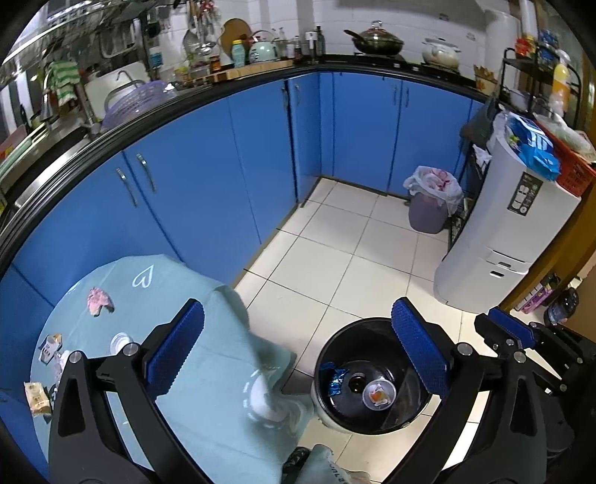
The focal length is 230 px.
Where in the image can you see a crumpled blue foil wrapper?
(335, 380)

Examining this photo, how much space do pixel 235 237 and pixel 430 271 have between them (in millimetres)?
913

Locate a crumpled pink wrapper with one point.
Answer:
[99, 300]

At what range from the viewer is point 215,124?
0.609 m

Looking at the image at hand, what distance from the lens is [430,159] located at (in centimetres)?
107.2

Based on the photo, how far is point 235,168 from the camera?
768mm

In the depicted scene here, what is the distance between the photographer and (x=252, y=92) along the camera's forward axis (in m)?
0.687

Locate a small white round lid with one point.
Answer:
(121, 341)

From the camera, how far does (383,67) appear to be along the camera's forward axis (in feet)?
3.010

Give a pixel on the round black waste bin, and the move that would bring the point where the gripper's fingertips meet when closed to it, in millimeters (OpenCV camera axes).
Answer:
(373, 424), offset (182, 407, 263)

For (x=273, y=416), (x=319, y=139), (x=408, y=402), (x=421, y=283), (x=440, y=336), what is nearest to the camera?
(x=440, y=336)

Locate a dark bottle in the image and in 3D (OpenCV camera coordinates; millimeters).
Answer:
(357,382), at (154, 366, 493)

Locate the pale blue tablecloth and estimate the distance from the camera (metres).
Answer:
[209, 372], 0.218 metres

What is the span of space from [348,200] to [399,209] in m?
0.323

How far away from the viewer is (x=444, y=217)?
1.041 meters

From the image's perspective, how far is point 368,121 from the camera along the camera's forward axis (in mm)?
1108

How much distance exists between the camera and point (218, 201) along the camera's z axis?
0.752 m

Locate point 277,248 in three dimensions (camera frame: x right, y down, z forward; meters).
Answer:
(-0.097, 0.041, 1.154)

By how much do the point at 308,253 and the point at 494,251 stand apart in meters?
0.828

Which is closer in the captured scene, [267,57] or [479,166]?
[479,166]

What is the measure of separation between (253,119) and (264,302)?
732 mm

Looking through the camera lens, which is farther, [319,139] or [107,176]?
[319,139]

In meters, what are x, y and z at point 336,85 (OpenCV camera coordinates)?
(0.214, -0.842, 1.039)
